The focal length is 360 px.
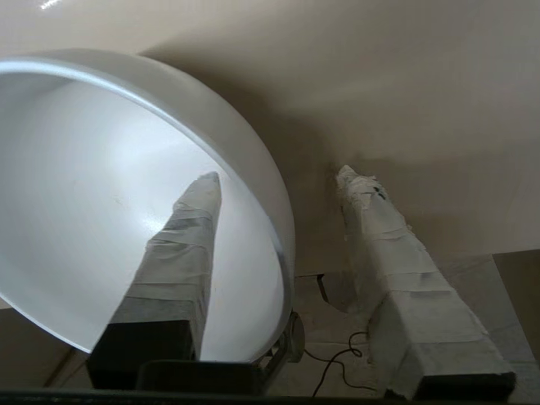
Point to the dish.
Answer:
(59, 185)

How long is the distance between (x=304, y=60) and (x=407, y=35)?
0.031 meters

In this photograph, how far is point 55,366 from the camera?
1129 millimetres

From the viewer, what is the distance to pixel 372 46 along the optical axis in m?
0.113

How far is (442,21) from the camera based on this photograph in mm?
106

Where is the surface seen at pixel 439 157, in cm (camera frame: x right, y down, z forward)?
(5.9, -1.6, 12.8)

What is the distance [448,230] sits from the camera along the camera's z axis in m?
0.144

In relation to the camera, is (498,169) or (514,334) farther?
(514,334)

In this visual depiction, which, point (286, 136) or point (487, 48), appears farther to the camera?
point (286, 136)

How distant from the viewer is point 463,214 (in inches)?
5.46

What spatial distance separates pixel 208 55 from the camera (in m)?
0.124

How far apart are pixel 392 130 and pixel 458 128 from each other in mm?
21

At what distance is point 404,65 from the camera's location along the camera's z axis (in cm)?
11.4

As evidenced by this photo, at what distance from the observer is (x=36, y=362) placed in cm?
109.1

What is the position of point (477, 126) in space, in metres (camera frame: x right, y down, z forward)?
(0.067, -0.025, 0.120)

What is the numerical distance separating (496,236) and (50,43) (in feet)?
0.600

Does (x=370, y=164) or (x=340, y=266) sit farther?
(x=340, y=266)
